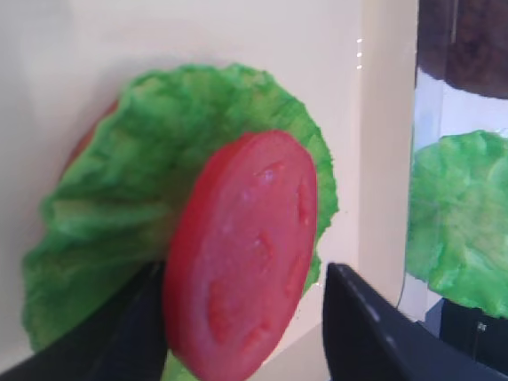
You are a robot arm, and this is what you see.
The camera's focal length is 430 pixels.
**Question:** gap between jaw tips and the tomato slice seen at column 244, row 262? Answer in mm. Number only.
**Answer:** 6

